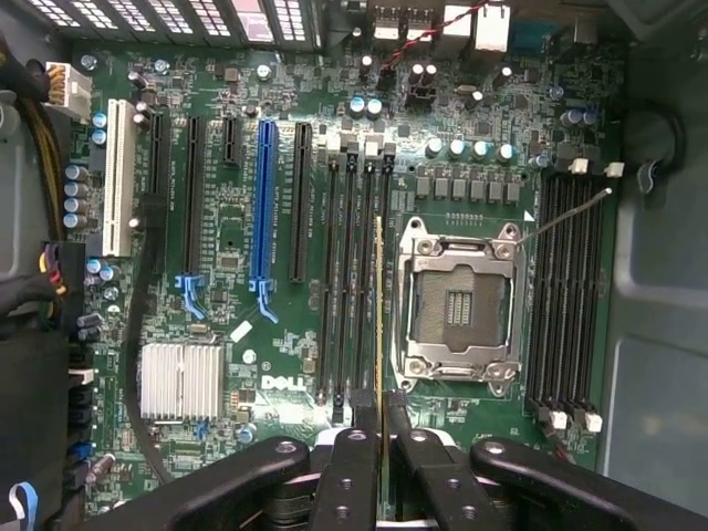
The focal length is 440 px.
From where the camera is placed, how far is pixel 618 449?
24.7cm

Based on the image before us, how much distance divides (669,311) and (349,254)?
0.550ft

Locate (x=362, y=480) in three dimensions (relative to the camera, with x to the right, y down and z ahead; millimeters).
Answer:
(2, 42, 86)

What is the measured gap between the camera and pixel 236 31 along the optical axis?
0.23 metres

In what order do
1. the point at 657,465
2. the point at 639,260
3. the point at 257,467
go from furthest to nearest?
the point at 639,260, the point at 657,465, the point at 257,467

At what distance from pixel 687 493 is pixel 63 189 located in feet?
1.17

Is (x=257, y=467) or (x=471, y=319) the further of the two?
(x=471, y=319)

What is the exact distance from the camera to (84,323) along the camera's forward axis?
0.797ft

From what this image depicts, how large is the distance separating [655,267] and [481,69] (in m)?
0.14

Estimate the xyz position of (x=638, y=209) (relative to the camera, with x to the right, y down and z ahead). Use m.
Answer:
(0.163, -0.035, 0.246)

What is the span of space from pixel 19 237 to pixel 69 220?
2.5 cm

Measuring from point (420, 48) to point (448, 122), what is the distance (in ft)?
0.14

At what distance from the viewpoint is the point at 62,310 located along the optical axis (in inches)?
9.15

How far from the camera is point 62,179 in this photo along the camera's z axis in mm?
246

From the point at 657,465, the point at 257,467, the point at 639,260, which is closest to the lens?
the point at 257,467

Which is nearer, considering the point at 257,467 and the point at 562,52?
the point at 257,467

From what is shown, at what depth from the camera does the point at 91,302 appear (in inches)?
9.98

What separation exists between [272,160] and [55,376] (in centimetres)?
16.0

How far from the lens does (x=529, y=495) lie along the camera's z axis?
9.3 cm

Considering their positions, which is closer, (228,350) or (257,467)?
(257,467)

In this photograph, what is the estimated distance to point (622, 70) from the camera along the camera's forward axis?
25.5cm

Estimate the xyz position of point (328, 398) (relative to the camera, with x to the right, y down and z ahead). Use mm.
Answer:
(-14, 75, 255)

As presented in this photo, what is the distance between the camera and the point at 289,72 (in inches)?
9.88
